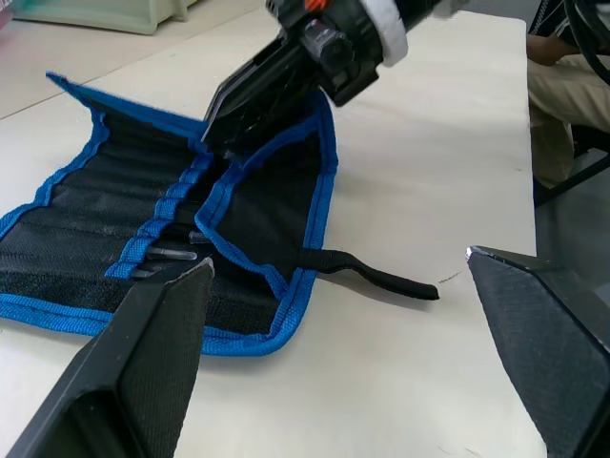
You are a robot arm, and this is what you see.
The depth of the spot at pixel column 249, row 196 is 206 mm.
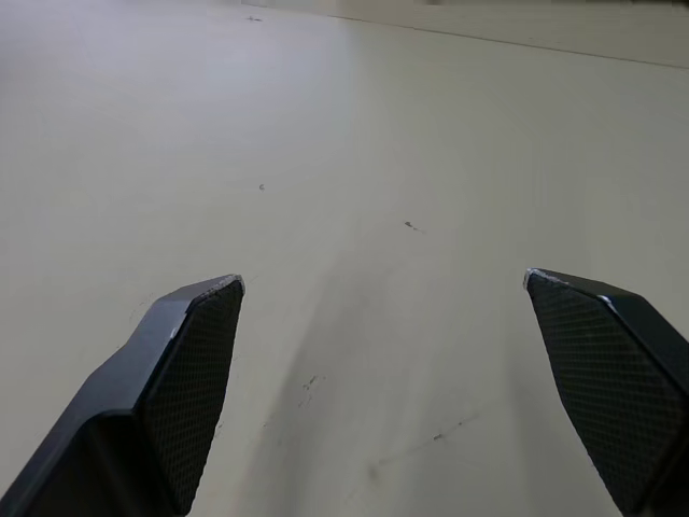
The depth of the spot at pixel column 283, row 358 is 133 mm.
